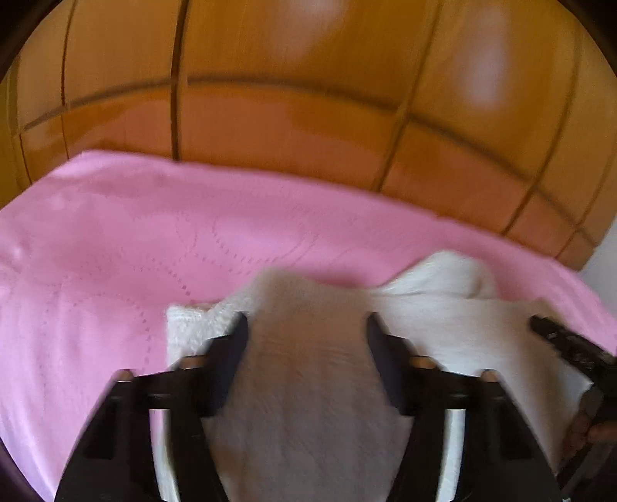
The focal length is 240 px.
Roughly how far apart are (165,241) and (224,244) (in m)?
0.064

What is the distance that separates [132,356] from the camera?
0.121 metres

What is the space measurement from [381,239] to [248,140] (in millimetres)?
260

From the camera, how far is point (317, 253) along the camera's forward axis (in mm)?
244

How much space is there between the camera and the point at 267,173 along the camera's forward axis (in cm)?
37.2

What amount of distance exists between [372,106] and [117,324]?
0.409 metres

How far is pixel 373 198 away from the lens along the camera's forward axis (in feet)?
1.213

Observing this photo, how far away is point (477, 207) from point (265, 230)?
439mm

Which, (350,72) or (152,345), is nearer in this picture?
(152,345)

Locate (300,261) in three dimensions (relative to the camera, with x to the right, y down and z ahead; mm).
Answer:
(-7, 7, 230)

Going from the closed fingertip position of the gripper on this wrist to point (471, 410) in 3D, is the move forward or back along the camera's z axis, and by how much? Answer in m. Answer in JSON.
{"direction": "back", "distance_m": 0.081}

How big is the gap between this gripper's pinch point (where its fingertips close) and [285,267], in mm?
94

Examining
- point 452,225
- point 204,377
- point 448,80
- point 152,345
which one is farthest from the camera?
point 452,225

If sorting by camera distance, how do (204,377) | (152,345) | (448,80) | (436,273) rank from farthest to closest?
1. (448,80)
2. (436,273)
3. (152,345)
4. (204,377)

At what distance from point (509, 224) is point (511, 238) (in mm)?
55

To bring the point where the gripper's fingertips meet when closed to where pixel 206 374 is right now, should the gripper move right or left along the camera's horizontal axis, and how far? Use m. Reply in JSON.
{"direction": "left", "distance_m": 0.035}

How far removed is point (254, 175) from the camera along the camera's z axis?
351 mm

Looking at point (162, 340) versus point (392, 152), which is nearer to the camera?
point (162, 340)

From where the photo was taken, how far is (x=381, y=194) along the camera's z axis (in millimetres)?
407

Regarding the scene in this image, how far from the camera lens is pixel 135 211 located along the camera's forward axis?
232 mm

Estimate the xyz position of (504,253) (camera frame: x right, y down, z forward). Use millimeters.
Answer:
(403, -2, 363)

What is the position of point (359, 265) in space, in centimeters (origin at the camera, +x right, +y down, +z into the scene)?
(5.3, 1.1, 24.3)

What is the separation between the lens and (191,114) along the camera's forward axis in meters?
0.307

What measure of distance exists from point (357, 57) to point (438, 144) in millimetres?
198

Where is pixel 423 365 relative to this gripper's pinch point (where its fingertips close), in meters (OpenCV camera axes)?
(0.042, 0.006, -0.058)

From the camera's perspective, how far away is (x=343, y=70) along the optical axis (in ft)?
0.871
